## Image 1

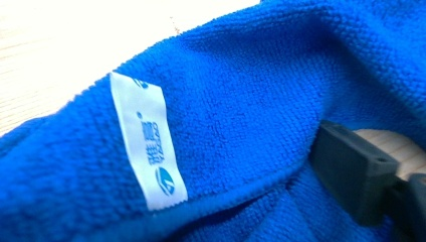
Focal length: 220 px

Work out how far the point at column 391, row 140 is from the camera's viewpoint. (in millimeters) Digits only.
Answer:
99
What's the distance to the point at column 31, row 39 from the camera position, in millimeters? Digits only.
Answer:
148
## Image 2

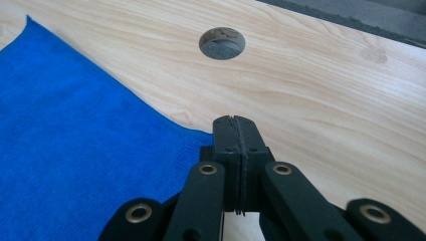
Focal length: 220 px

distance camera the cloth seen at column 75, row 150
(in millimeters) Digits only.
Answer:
180
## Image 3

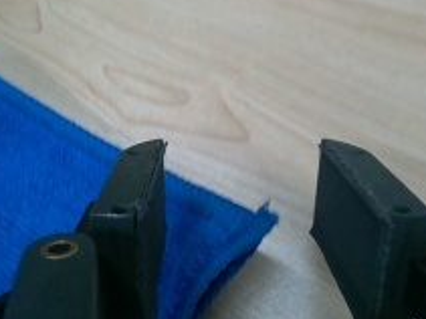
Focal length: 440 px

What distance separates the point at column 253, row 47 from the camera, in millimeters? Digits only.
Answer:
156
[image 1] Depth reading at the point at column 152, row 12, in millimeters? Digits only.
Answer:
159
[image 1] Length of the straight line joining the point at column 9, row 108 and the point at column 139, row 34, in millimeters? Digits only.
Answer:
88
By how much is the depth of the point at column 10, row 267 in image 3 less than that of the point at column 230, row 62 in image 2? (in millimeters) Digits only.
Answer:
110
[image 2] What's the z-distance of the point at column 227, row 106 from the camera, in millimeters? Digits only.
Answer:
197
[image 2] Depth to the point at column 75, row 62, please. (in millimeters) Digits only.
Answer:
226
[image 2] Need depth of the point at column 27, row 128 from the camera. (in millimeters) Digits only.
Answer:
191
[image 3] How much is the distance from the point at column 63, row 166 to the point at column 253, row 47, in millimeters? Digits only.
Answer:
77
